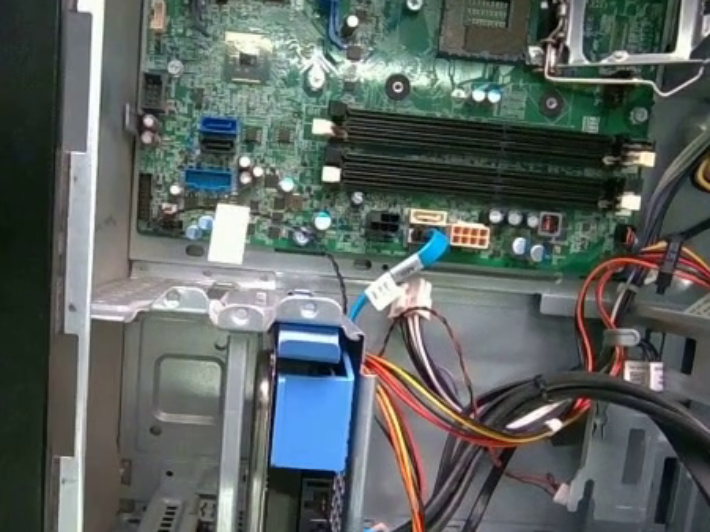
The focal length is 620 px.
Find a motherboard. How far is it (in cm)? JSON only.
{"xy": [345, 88], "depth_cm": 29.2}
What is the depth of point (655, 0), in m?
0.290
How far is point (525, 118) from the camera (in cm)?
29.6
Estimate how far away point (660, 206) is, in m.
0.296
